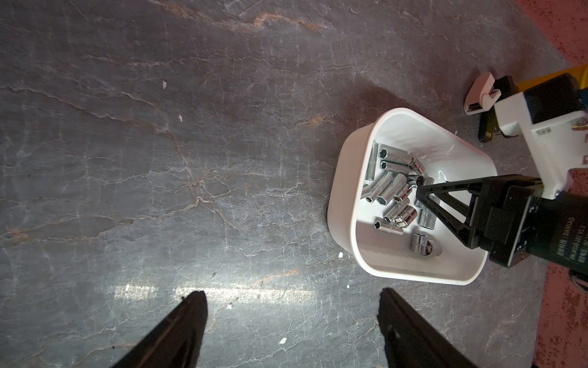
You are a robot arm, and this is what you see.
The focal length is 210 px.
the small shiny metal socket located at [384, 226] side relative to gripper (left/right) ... right
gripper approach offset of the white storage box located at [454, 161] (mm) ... 223
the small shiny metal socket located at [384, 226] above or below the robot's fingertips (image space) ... above
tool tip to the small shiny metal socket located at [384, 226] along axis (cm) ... 16.4
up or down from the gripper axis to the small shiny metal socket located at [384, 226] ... down
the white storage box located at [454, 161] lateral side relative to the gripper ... right
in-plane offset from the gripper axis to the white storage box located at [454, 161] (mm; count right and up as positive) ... [241, -24]
